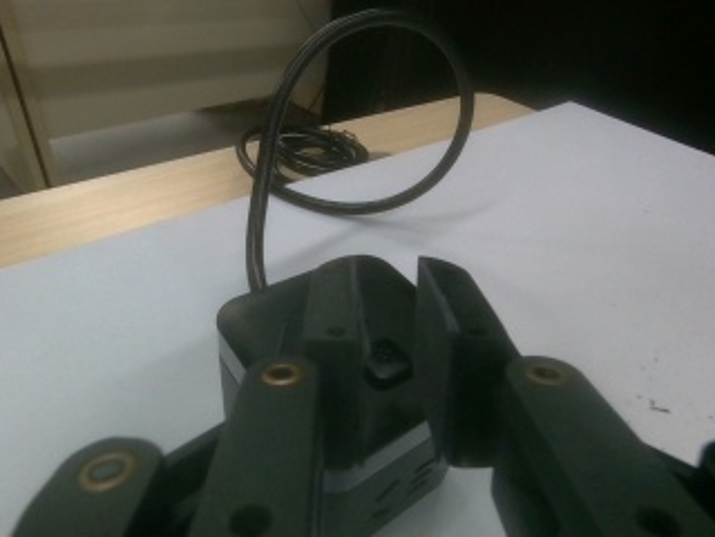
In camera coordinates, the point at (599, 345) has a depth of 22 cm.
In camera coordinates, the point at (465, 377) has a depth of 8 cm.
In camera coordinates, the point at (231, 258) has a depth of 24 cm.
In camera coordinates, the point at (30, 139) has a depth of 122 cm.
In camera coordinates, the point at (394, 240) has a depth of 27 cm.
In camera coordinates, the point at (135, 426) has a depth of 16 cm.
